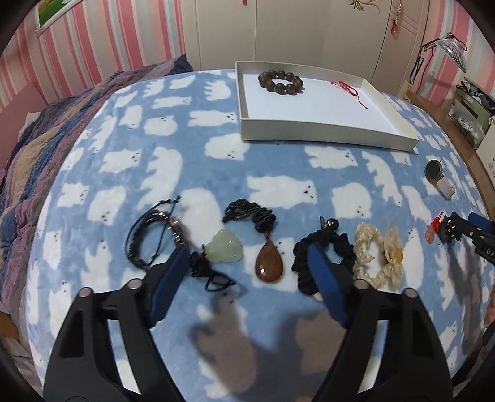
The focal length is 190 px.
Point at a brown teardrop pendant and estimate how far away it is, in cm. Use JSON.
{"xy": [269, 267], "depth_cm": 15.4}
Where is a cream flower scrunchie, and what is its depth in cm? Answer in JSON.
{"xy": [367, 233], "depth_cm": 14.8}
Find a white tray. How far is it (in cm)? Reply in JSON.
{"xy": [322, 113], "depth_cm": 29.2}
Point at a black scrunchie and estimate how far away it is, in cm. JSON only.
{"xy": [324, 236], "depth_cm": 16.4}
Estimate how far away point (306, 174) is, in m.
0.219
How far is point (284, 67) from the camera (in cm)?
35.0
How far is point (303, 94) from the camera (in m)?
0.324
